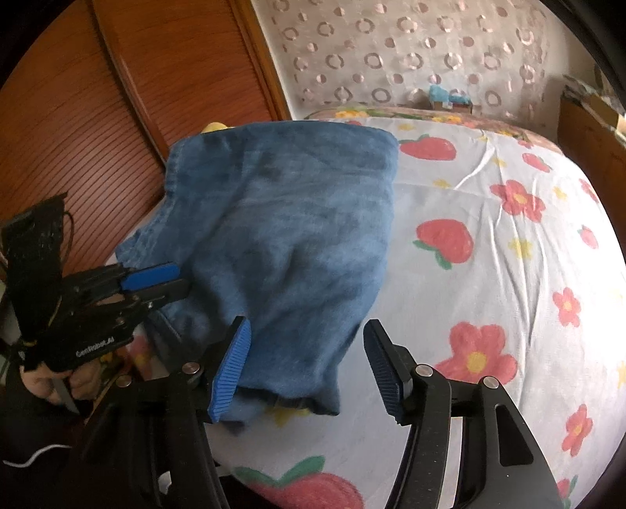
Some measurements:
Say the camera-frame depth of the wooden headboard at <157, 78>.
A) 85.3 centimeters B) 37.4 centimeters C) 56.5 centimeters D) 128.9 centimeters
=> C) 56.5 centimeters
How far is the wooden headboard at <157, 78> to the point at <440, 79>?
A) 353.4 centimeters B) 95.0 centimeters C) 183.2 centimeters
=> C) 183.2 centimeters
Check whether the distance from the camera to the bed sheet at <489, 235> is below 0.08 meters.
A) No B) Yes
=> A) No
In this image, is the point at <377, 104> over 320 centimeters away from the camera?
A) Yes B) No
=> B) No
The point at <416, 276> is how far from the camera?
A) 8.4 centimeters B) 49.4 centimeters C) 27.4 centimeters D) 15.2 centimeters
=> D) 15.2 centimeters
